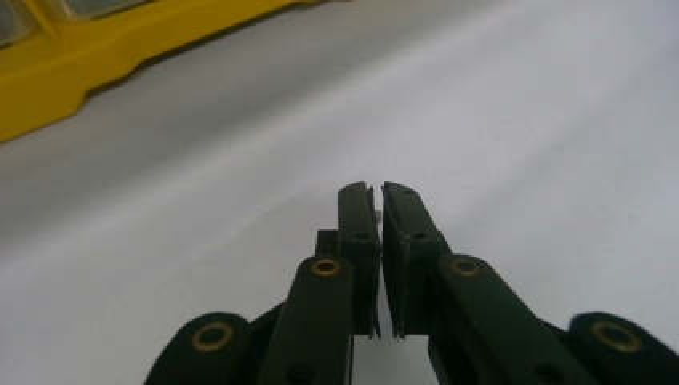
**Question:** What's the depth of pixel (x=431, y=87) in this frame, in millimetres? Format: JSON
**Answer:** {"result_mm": 159}

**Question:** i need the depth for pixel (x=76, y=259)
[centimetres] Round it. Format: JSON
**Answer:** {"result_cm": 11}

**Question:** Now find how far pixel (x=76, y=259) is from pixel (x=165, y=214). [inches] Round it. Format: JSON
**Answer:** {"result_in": 1}

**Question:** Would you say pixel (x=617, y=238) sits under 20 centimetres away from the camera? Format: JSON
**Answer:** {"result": true}

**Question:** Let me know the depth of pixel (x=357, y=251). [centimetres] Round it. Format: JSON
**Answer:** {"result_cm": 7}

